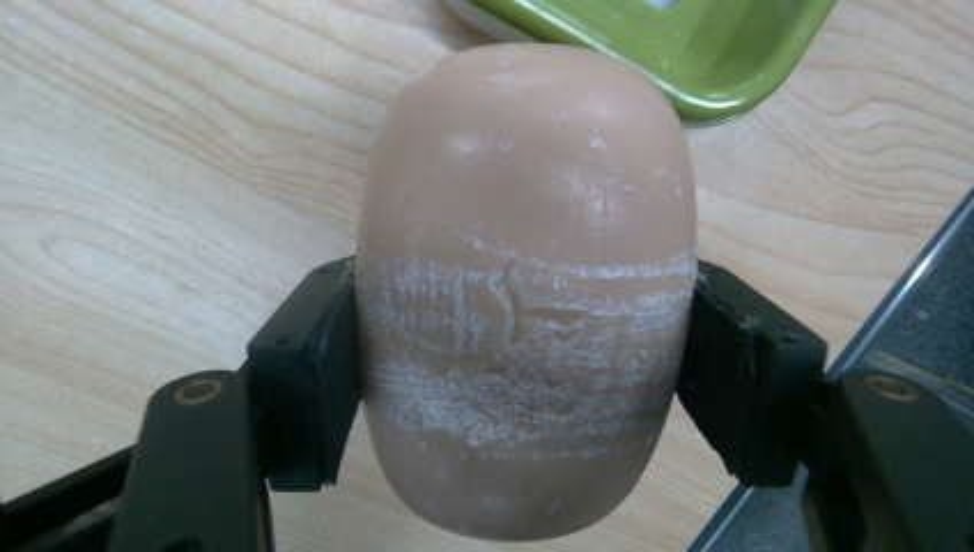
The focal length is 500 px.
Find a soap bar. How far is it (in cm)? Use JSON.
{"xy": [524, 261], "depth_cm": 7.0}
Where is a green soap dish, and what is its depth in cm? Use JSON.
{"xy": [717, 49], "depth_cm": 13.2}
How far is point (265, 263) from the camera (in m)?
0.156
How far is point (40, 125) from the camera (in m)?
0.140
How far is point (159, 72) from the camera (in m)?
0.135
